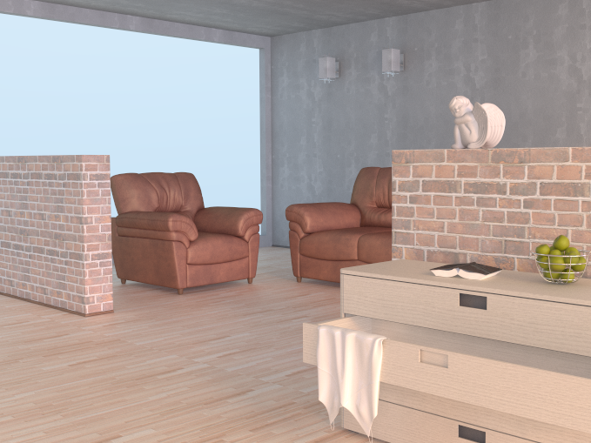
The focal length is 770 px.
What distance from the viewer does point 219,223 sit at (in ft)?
21.2

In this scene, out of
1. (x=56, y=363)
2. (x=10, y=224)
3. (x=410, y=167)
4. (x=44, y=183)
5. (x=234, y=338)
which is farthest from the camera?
(x=10, y=224)

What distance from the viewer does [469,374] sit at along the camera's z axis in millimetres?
2210

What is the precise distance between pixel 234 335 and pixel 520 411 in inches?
103

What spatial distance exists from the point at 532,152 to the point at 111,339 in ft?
8.92

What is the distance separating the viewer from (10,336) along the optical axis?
4593 mm

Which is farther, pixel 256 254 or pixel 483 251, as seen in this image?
pixel 256 254

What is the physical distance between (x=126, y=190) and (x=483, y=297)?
174 inches

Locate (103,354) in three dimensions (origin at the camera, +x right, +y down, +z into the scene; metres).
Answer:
(-1.01, 0.70, 4.13)

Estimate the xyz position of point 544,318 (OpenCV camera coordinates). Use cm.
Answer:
(74, 29, 226)

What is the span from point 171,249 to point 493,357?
3.67 meters

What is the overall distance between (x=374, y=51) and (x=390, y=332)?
554cm

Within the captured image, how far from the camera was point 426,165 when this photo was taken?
3.09 m

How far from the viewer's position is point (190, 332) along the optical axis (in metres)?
4.62

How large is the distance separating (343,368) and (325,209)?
4044 millimetres

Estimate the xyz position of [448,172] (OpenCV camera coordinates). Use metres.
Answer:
(0.60, -0.19, 3.01)

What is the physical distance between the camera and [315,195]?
8687mm

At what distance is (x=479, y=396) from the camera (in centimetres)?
219

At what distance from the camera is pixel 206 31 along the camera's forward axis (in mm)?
8432

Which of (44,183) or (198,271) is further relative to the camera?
(198,271)

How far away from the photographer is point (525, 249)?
2.79 meters

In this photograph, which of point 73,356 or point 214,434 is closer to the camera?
point 214,434

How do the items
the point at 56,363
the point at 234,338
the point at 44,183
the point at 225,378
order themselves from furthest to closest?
1. the point at 44,183
2. the point at 234,338
3. the point at 56,363
4. the point at 225,378
